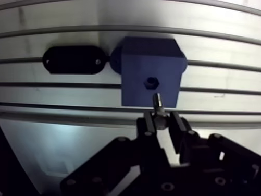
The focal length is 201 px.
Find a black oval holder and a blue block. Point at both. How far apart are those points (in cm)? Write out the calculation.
Black oval holder: pixel (73, 59), depth ~ 29.4 cm
Blue block: pixel (151, 70), depth ~ 23.7 cm
Gap in the image plane ~ 11.4 cm
Depth gap = 29.4 - 23.7 = 5.7 cm
Total distance = sqrt(gap in the image plane**2 + depth gap**2) = sqrt(11.4**2 + 5.7**2) = 12.7 cm
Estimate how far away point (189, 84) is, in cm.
32.4
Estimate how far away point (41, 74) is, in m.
0.33
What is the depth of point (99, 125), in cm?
37.7
